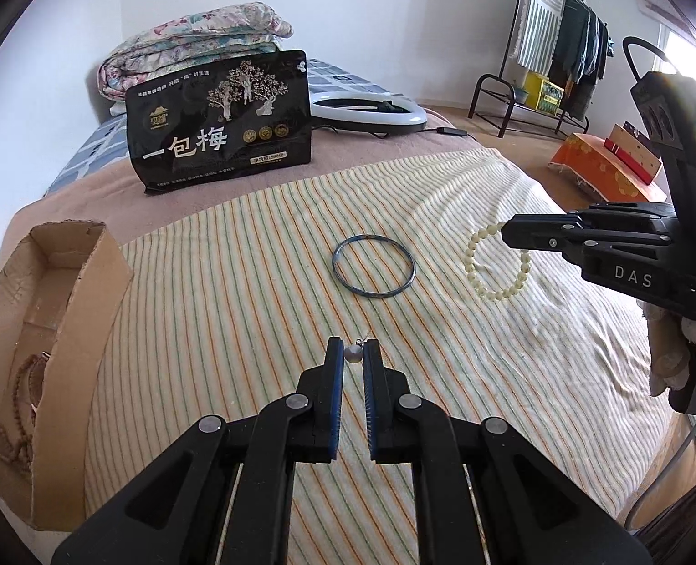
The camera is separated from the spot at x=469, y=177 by 0.346 metres.
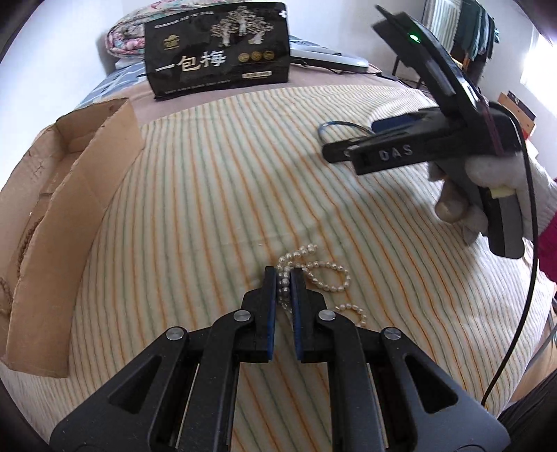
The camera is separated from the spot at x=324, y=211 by 0.153 metres.
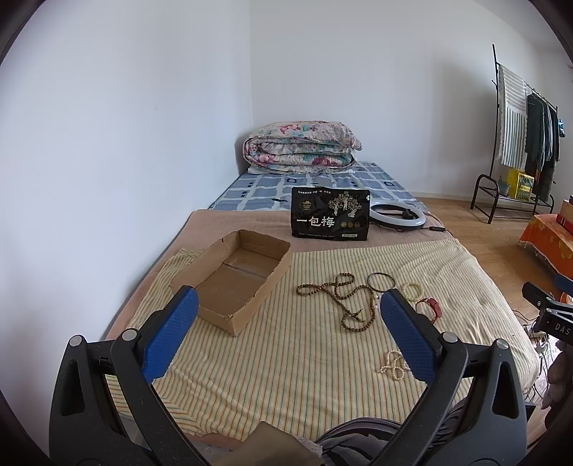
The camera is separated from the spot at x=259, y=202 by 0.942 metres.
